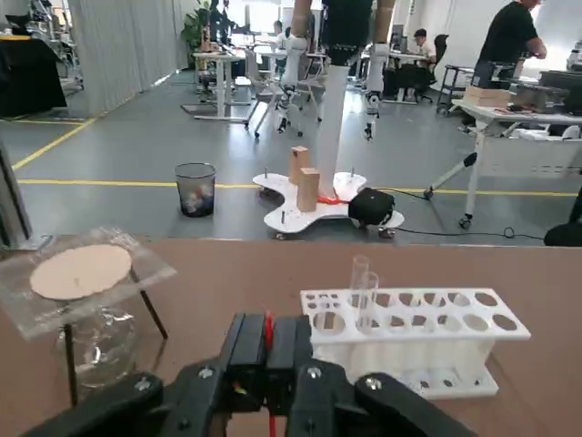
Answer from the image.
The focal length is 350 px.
How far is the point at x=264, y=147 from me, looking through this camera?
=> Estimated at 3.53 m.
distance the point at x=264, y=147 and the point at x=368, y=18
=> Best guess: 1.90 m.
Camera-to-point at x=406, y=334 range?
=> 0.33 m, roughly.
distance camera the point at x=456, y=86
=> Somewhere near 5.90 m.
how far the point at x=209, y=170 from the point at x=536, y=423
=> Just about 2.09 m.
